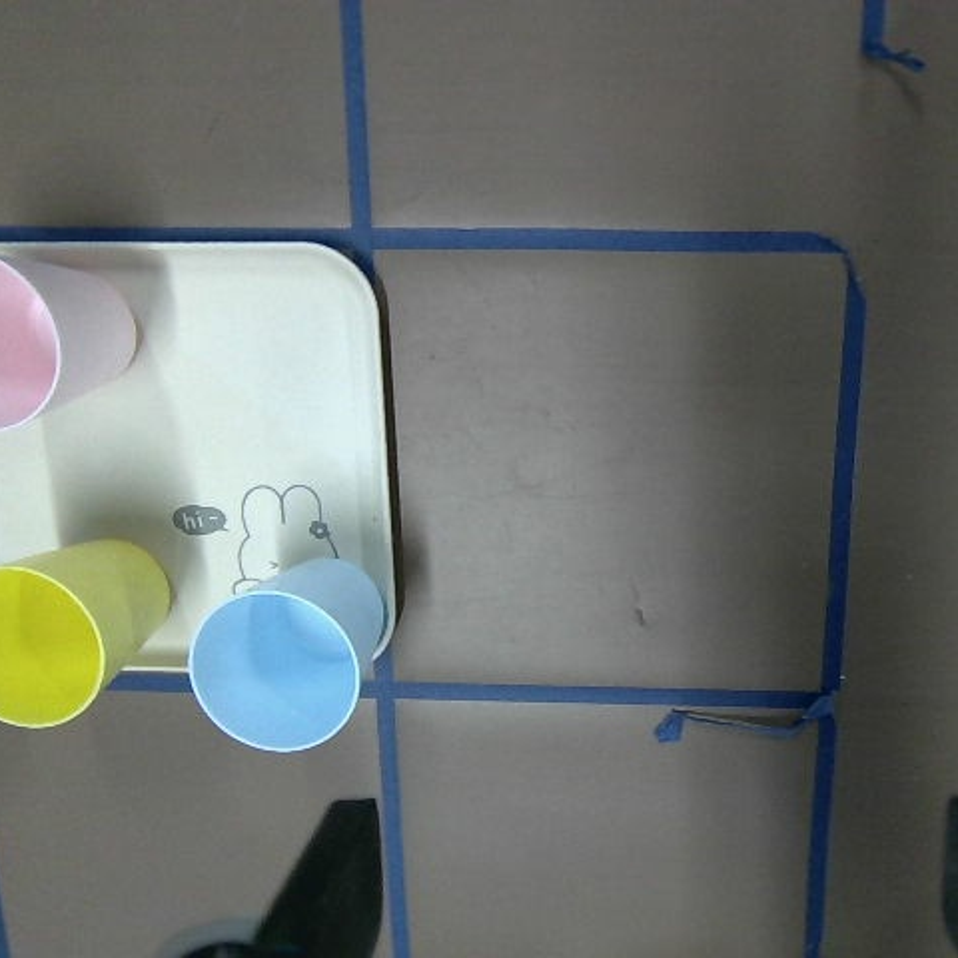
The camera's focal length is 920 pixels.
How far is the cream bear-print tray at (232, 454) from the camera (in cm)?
47.8
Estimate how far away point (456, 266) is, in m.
0.445
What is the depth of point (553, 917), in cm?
52.5
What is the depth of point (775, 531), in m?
0.471
